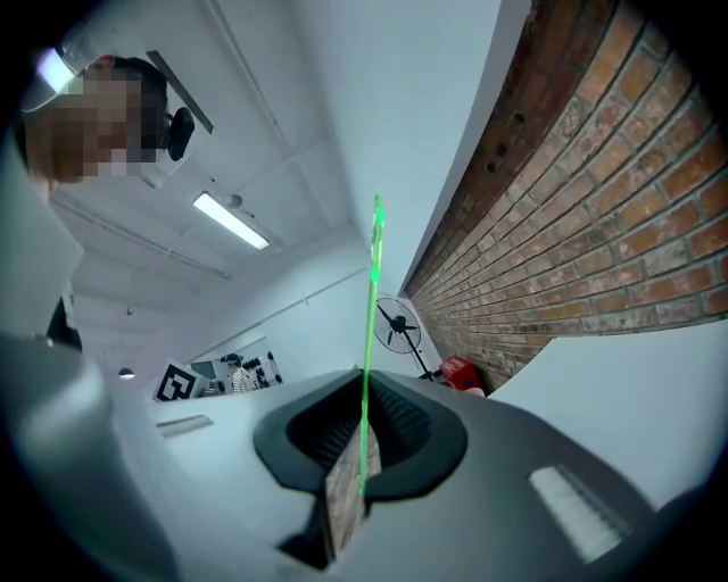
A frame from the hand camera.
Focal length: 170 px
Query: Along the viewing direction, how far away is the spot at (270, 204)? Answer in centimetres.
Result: Roughly 213.3 cm
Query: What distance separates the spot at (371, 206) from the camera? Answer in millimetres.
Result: Roughly 1536 mm
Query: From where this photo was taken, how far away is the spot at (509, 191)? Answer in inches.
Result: Roughly 16.2 in
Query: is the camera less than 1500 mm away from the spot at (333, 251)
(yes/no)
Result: No
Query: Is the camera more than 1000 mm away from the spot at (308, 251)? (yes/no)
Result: Yes
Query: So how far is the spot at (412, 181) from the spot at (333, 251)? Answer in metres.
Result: Roughly 2.564 m
